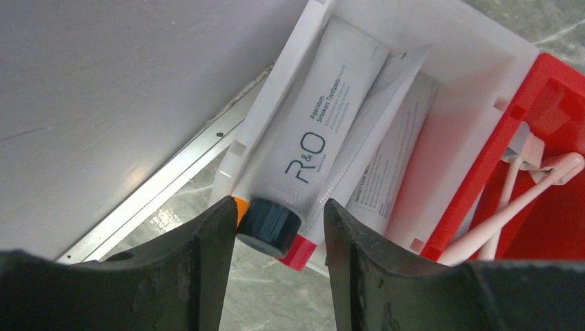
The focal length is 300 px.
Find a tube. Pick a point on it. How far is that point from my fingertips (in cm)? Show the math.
Where the fingertips would meet: pixel (279, 202), depth: about 14.9 cm
Tube: pixel (350, 58), depth: about 18.9 cm
Ahead = object depth - fingertip depth = 18.9 - 14.9 = 4.0 cm
Right of the fingertips: about 4.3 cm
Down from the fingertips: about -8.7 cm
Distance = sqrt(ahead^2 + right^2 + down^2) = sqrt(4.0^2 + 4.3^2 + (-8.7)^2) = 10.5 cm
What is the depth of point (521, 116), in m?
0.157
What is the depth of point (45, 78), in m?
0.078
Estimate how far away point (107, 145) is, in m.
0.138
